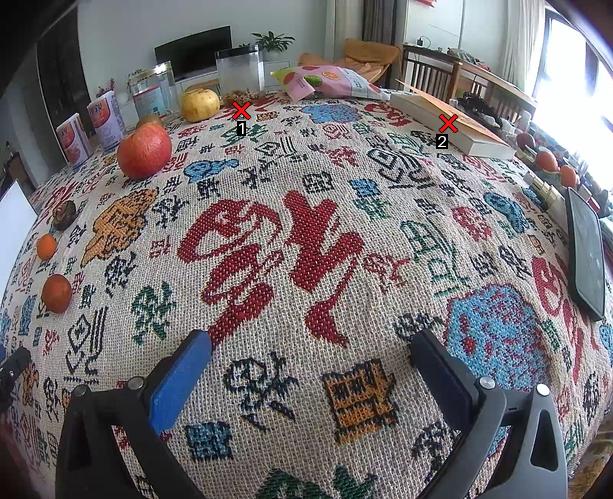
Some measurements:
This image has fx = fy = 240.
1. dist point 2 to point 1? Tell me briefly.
Somewhere around 32.3 centimeters.
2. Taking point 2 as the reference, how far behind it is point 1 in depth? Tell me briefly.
by 7.6 centimeters
